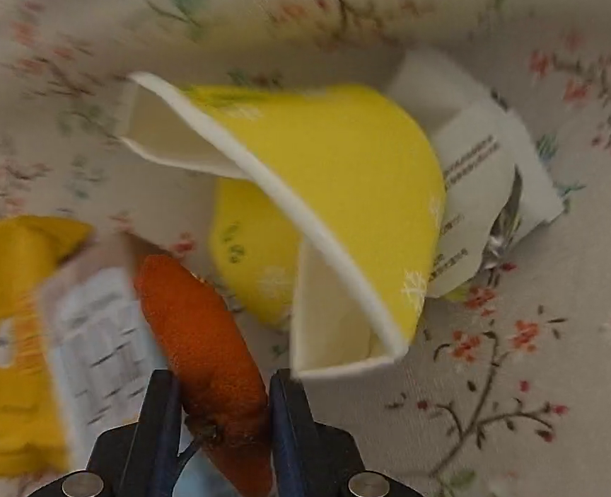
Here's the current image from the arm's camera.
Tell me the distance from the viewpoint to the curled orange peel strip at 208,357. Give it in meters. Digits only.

0.110

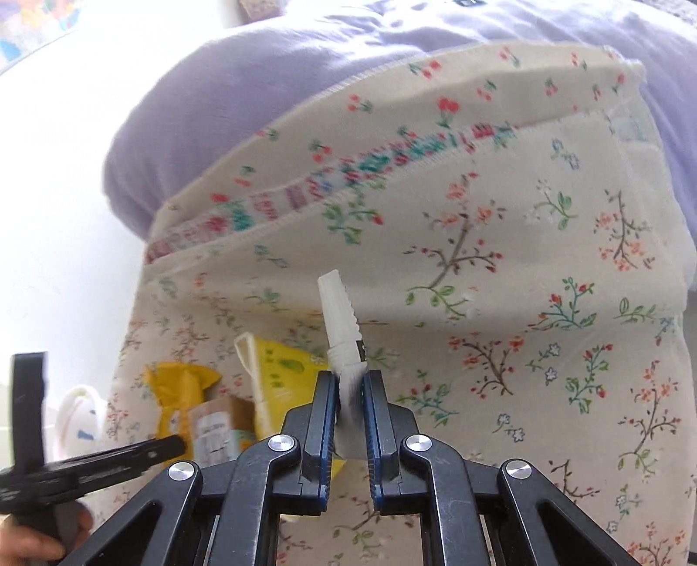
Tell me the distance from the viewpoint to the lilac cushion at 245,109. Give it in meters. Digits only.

0.163

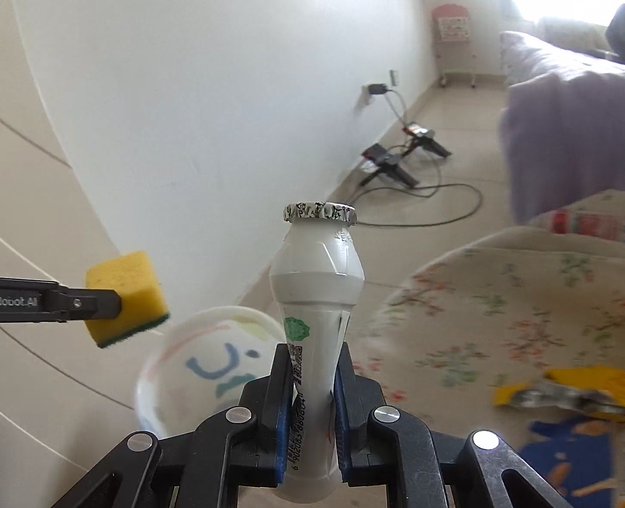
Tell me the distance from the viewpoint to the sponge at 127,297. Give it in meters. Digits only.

0.173

